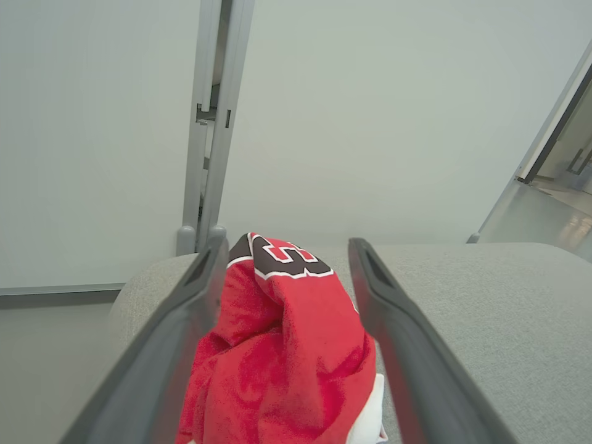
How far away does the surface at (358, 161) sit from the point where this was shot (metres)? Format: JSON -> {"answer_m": 0.770}
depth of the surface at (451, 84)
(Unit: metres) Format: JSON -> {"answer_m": 0.752}
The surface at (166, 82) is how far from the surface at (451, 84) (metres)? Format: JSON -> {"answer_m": 0.656}
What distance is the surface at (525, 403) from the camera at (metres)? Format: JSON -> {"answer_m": 0.310}
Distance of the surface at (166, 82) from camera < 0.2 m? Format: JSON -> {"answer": false}
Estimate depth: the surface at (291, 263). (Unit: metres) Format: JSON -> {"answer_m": 0.211}
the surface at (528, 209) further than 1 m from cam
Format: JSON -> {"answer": true}
